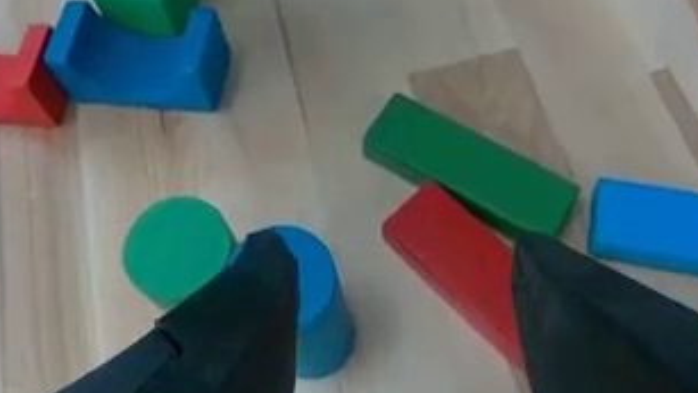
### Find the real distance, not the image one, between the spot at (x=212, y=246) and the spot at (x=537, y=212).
11 cm.

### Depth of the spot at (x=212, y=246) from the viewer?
20 cm.

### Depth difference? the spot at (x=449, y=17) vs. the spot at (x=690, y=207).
6 cm.

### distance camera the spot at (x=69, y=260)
27 cm.

